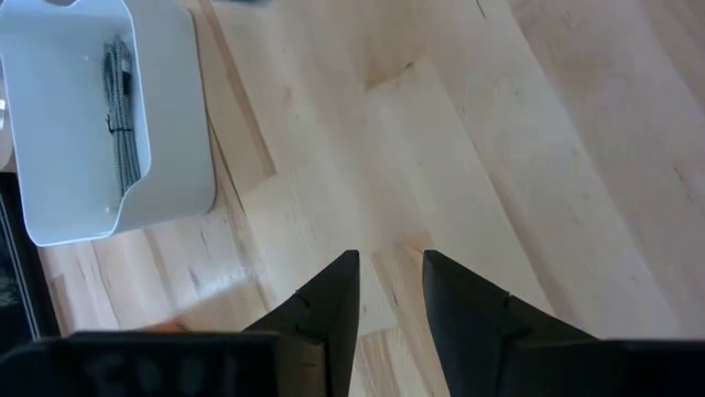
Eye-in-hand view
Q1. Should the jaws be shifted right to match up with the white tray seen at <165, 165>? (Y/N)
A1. N

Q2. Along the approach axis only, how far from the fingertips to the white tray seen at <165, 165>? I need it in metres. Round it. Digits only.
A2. 0.15

